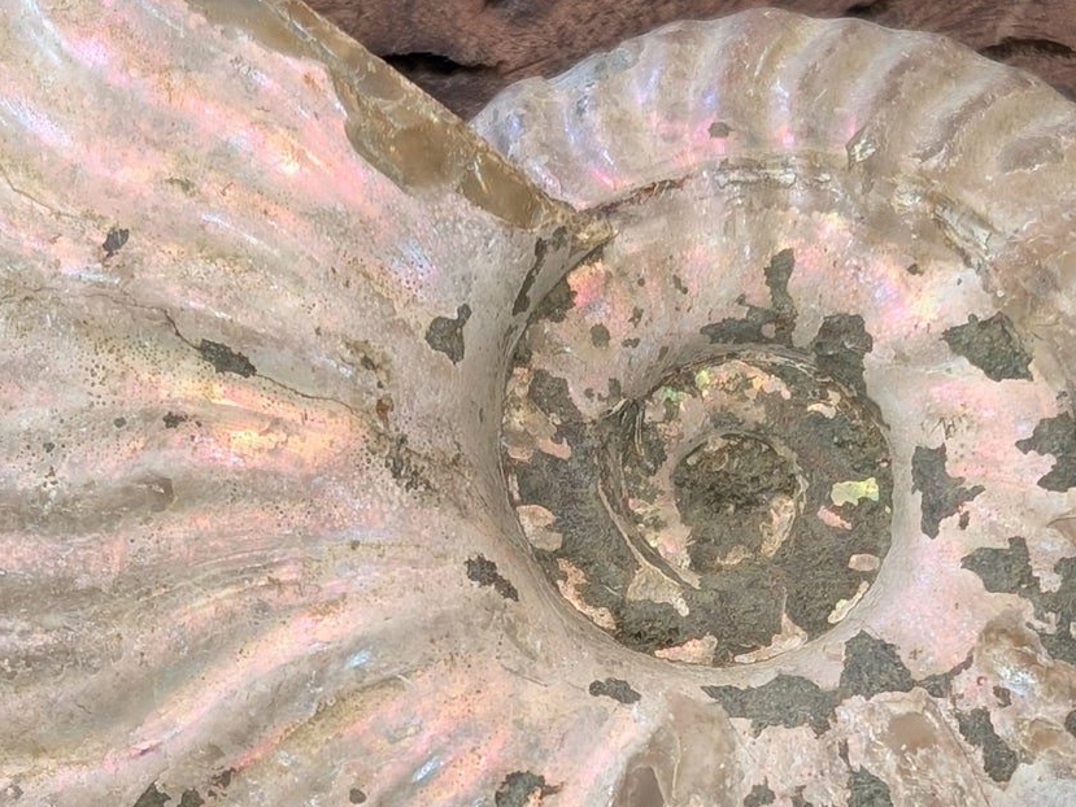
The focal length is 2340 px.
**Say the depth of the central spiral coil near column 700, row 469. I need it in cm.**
14.9 cm

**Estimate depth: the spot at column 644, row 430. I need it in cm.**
15.0 cm

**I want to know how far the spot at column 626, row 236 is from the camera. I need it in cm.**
14.9 cm

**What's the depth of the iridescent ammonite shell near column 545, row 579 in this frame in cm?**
14.6 cm

